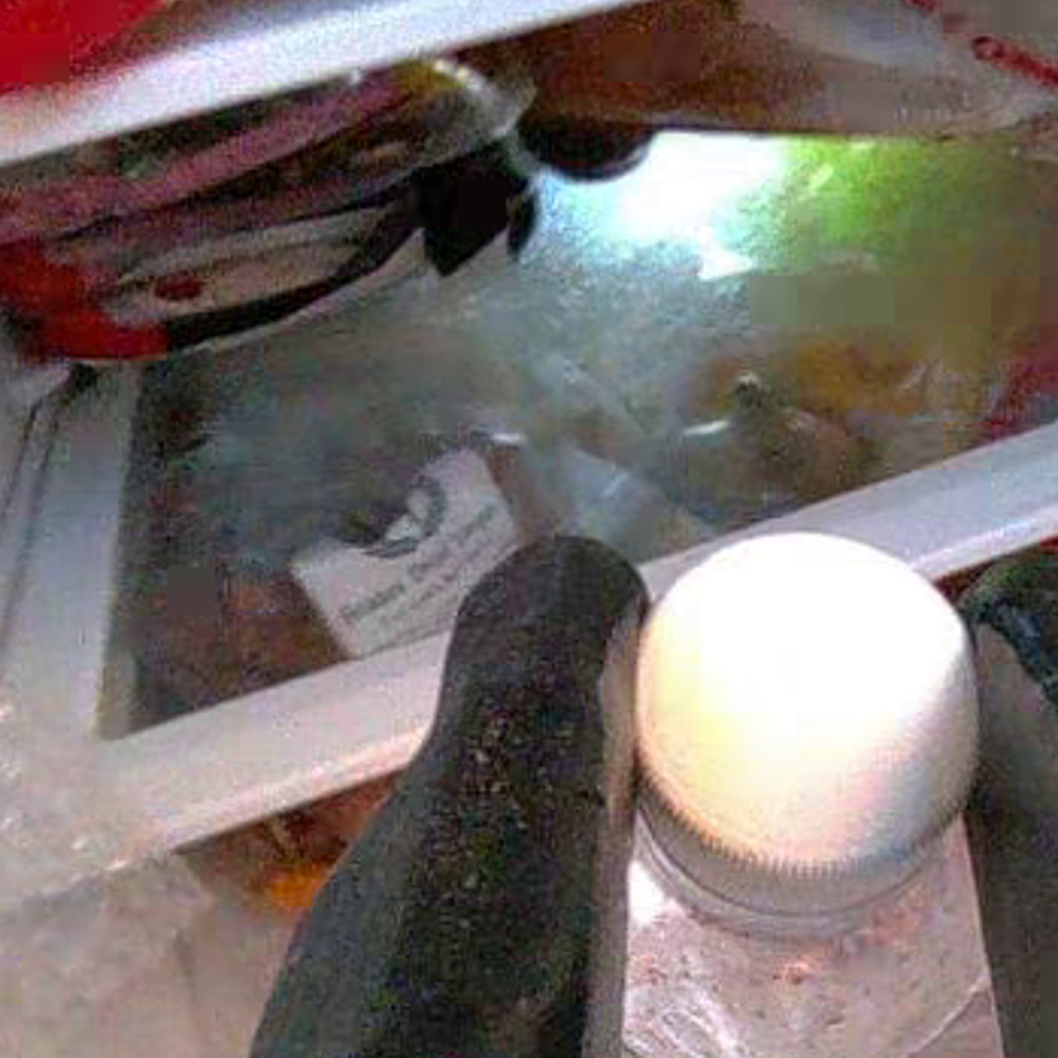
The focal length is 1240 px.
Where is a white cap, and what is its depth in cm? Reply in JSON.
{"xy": [804, 704], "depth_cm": 9.0}
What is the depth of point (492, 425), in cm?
28.1
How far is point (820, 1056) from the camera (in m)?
0.103
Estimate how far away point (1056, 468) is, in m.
0.224
